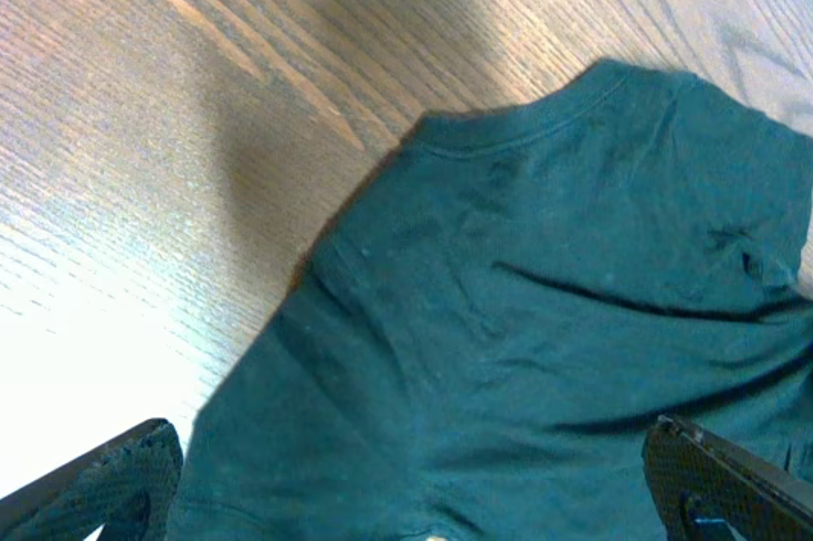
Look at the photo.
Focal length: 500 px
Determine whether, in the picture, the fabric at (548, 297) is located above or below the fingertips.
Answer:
above
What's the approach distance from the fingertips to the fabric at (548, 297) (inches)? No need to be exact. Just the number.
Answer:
9
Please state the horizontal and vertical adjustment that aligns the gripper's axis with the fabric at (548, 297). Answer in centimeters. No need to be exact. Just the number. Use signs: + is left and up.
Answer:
-9, -9
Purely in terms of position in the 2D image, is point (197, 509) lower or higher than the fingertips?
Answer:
lower
